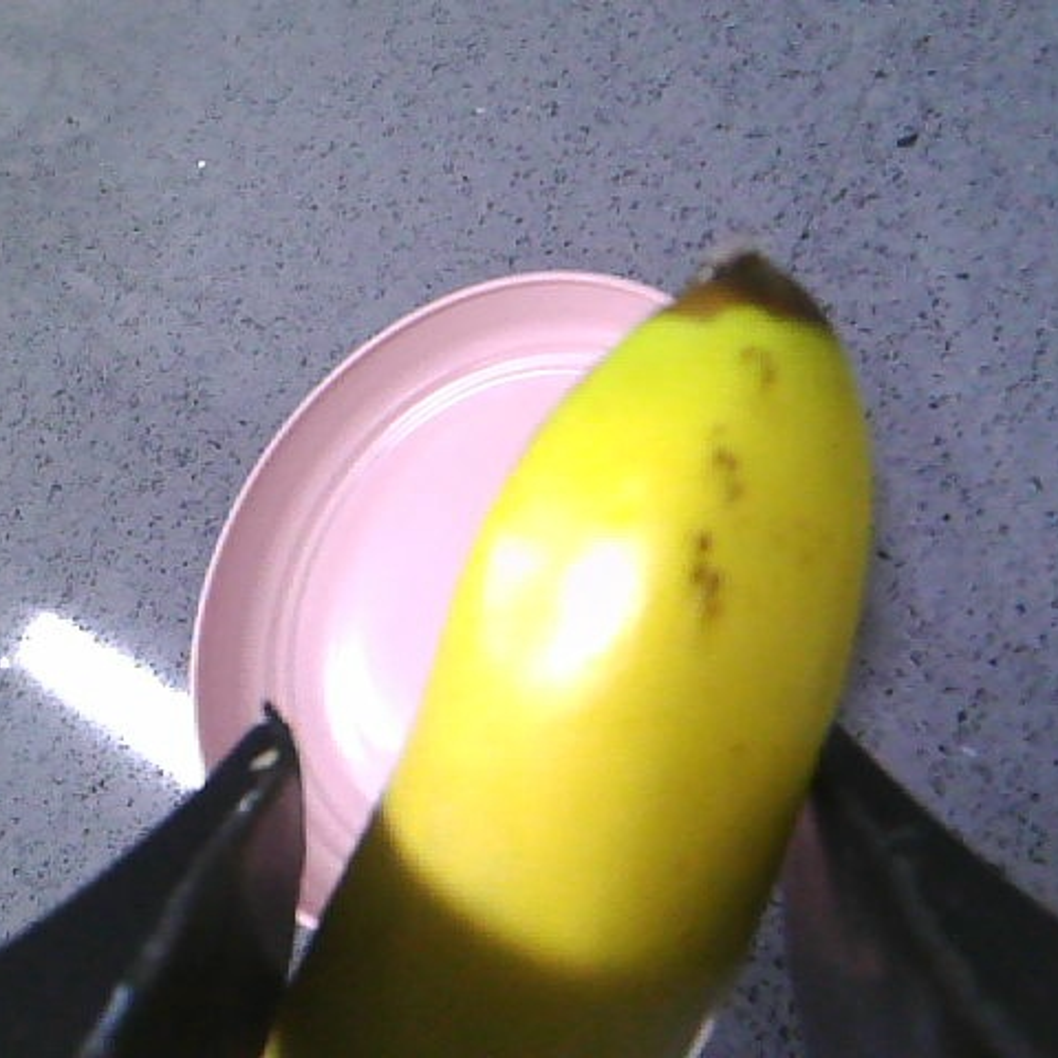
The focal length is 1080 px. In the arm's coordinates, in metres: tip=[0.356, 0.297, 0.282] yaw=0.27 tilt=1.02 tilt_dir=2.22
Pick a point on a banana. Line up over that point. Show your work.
Banana: pixel (554, 891)
Going straight down, the gripper lands at: (537, 799)
Error right in the image ≈ 0.013 m
Error up in the image ≈ -0.015 m
Image right, in the arm's axes = (cos(yaw), sin(yaw)) = (cos(0.27), sin(0.27)) = (0.964, 0.267)
Image up, in the arm's axes = (-sin(yaw), cos(yaw)) = (-0.267, 0.964)
Move = error right × image right + error up × image up = 0.013 × (0.964, 0.267) + (-0.015) × (-0.267, 0.964) = (0.017, -0.011) m
Goal = tip + move = (0.356, 0.297) + (0.017, -0.011) = (0.373, 0.286) m
Length of the move = √(0.017² + (-0.011)²) = 0.02025 m
Lined up to begin with (within 0.02 m)? 0.02025 ≥ 0.02, so no
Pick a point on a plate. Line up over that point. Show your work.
Plate: pixel (353, 523)
Going straight down, the gripper lands at: (537, 799)
Error right in the image ≈ -0.147 m
Error up in the image ≈ 0.151 m
Image right, in the arm's axes = (cos(yaw), sin(yaw)) = (cos(0.27), sin(0.27)) = (0.964, 0.267)
Image up, in the arm's axes = (-sin(yaw), cos(yaw)) = (-0.267, 0.964)
Move = error right × image right + error up × image up = -0.147 × (0.964, 0.267) + 0.151 × (-0.267, 0.964) = (-0.182, 0.106) m
Goal = tip + move = (0.356, 0.297) + (-0.182, 0.106) = (0.174, 0.403) m
Length of the move = √((-0.182)² + 0.106²) = 0.211 m
Lined up to begin with (within 0.02 m)? 0.211 ≥ 0.02, so no
